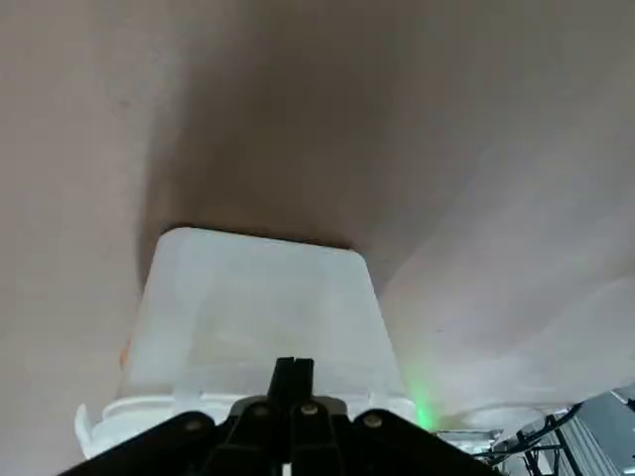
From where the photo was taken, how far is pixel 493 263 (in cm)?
29.1

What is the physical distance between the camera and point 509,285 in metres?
0.319

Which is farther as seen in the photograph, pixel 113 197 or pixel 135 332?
pixel 113 197

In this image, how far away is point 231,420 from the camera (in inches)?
4.24

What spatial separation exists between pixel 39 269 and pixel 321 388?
197 mm

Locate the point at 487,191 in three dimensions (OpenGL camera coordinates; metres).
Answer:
(0.101, 0.029, -0.230)

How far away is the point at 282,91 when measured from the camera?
168 mm

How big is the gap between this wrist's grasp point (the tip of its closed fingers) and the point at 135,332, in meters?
0.081

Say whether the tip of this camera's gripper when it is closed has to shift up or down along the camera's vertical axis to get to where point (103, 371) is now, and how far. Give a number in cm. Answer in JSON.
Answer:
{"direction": "down", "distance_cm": 7.3}

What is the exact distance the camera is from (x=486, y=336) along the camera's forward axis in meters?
0.399

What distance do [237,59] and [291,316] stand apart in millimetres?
124

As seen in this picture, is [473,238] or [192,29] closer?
[192,29]

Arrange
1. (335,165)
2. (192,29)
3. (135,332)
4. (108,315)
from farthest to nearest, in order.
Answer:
1. (108,315)
2. (335,165)
3. (135,332)
4. (192,29)

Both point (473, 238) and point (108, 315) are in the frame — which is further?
point (108, 315)

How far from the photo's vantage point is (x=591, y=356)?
0.482 meters

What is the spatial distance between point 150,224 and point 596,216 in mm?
289

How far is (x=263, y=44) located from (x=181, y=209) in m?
0.104

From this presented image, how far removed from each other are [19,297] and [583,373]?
2.153ft

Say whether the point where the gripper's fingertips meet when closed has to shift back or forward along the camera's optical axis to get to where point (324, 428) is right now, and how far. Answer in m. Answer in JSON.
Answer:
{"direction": "back", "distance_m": 0.057}

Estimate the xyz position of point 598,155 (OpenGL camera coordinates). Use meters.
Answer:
(0.159, 0.048, -0.216)

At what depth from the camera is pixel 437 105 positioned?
181 millimetres

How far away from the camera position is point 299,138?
18.7cm

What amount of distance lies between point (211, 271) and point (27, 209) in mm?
104

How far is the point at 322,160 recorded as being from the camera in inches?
7.83

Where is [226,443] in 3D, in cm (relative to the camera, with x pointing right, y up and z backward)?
(-2.2, -4.8, -8.9)

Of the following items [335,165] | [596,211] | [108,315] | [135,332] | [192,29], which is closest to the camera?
[192,29]

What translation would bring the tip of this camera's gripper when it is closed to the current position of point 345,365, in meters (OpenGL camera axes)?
(0.022, -0.008, -0.034)
